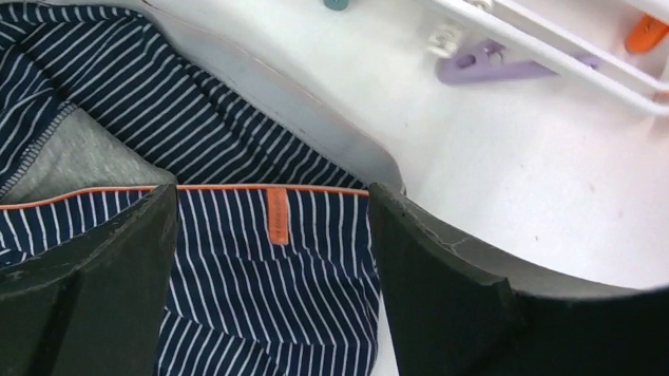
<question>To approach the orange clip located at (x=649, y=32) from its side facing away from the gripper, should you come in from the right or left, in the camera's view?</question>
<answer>right</answer>
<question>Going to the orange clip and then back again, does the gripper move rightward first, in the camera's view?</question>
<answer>yes</answer>
